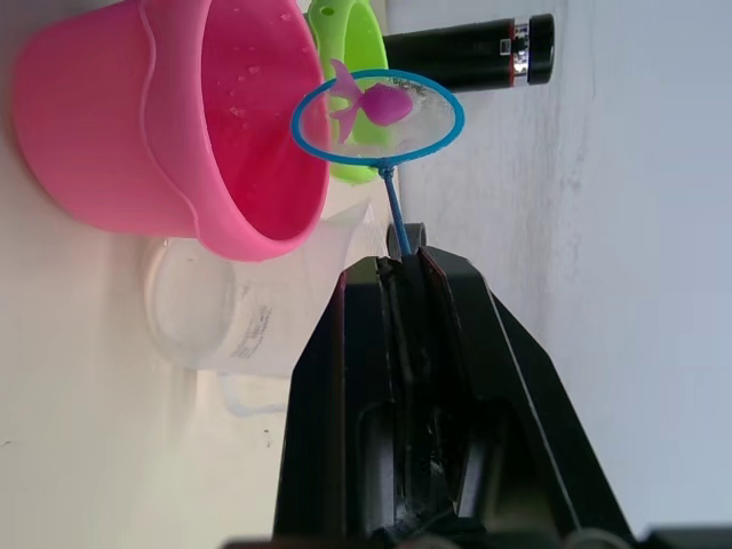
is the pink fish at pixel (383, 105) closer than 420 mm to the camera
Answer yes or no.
yes
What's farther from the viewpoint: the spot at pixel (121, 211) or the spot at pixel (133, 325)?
the spot at pixel (133, 325)
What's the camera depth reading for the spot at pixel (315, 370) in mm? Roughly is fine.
about 64 mm
